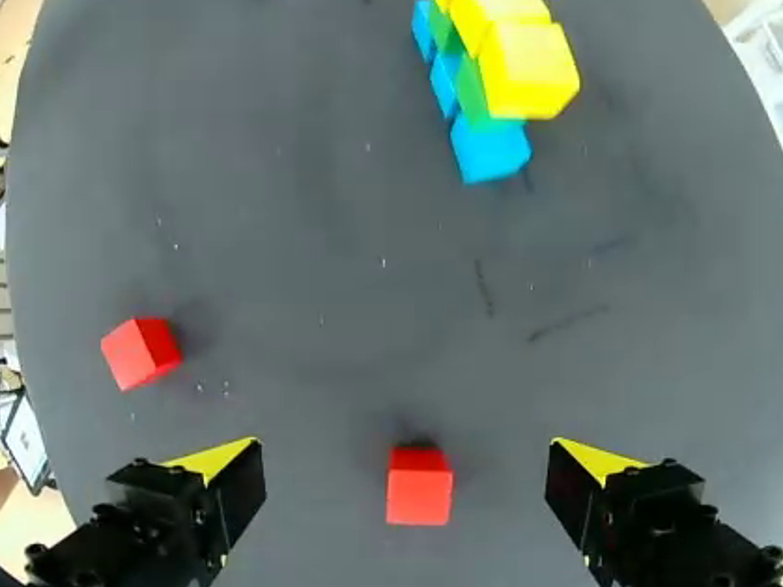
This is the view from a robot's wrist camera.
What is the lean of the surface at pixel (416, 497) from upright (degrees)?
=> 88
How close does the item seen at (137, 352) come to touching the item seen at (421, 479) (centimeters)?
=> 12.3
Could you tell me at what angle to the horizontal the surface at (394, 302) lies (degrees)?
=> 0
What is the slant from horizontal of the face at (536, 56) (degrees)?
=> 3
